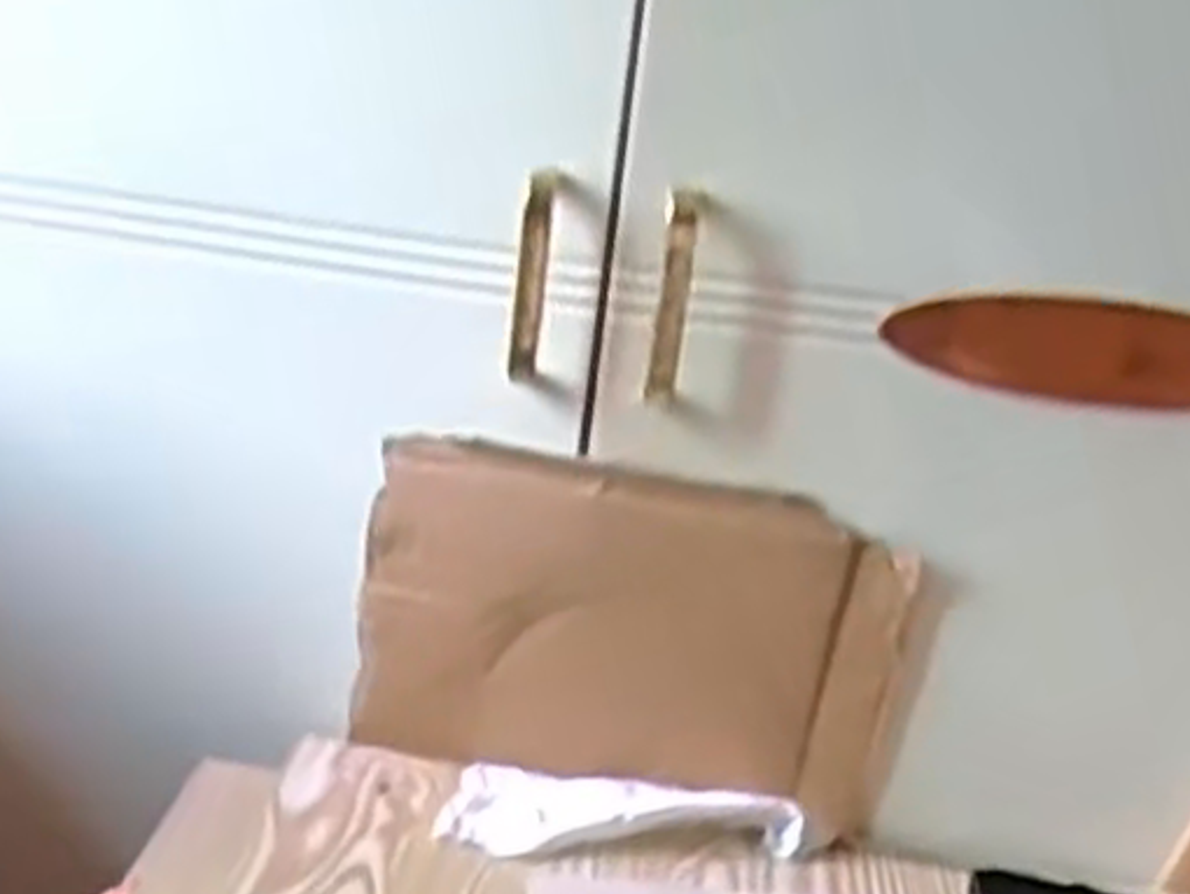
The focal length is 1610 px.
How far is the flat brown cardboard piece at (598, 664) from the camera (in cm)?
82.9
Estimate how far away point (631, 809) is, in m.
0.81
